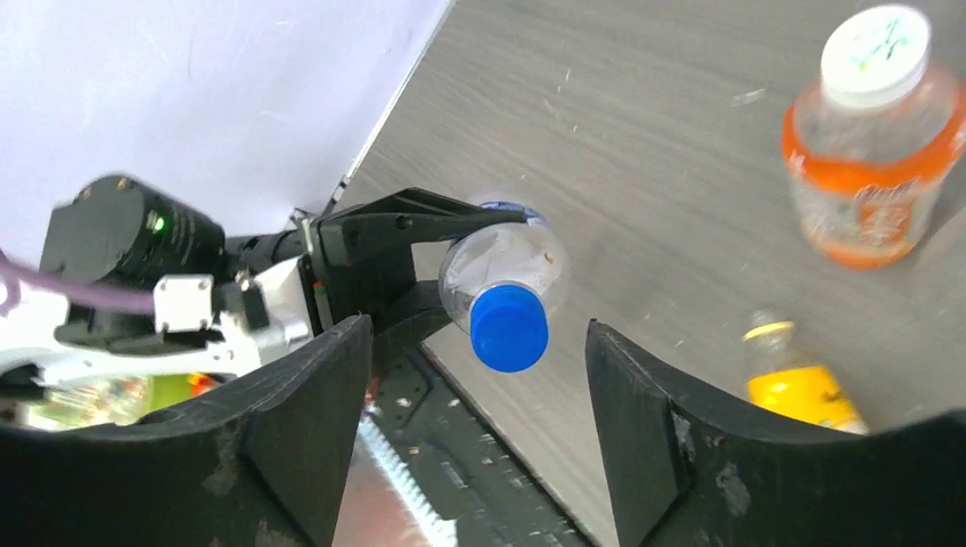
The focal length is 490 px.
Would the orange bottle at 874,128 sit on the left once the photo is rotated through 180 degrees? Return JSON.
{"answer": "yes"}
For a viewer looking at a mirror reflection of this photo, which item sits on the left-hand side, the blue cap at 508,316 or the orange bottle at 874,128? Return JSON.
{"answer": "the orange bottle"}
